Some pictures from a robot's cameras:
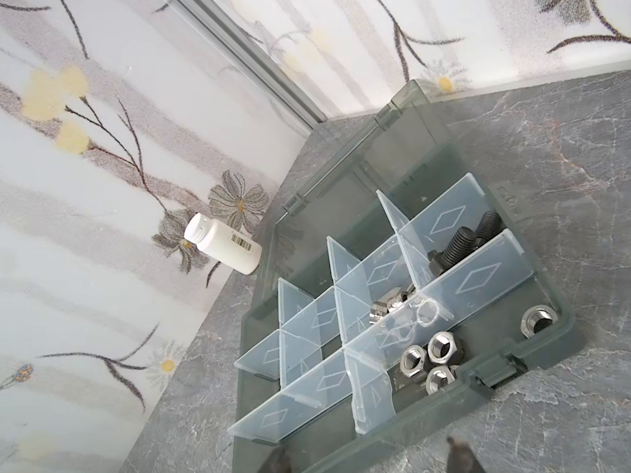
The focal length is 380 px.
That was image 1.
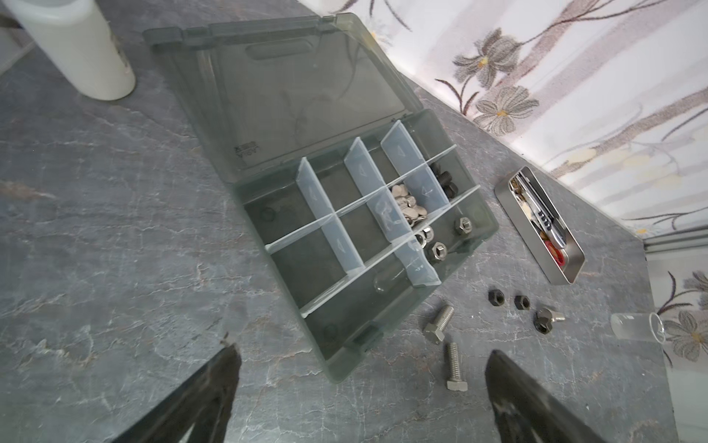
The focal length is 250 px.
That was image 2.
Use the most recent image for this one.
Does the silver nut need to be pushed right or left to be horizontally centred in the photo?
left

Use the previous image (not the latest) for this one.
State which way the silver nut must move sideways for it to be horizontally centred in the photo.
left

